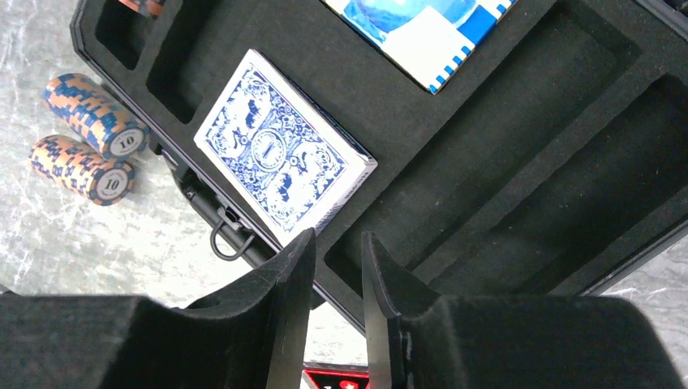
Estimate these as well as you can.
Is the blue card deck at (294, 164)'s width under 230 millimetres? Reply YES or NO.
YES.

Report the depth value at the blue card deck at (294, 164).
7.4 inches.

